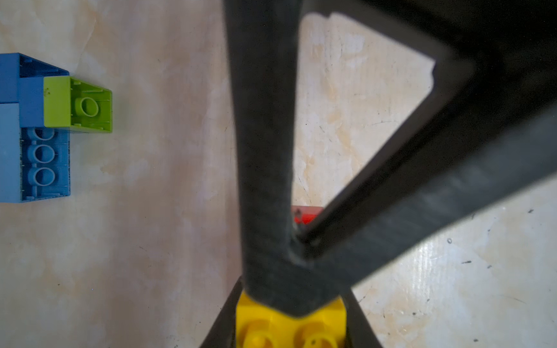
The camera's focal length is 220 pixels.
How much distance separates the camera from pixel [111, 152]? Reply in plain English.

Seen from the camera, pixel [111, 152] lies at a depth of 16.4 cm.

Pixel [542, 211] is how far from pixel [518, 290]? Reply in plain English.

Pixel [518, 290] and pixel [542, 211] sit about 4.9 cm from each other.

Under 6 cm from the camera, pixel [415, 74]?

no

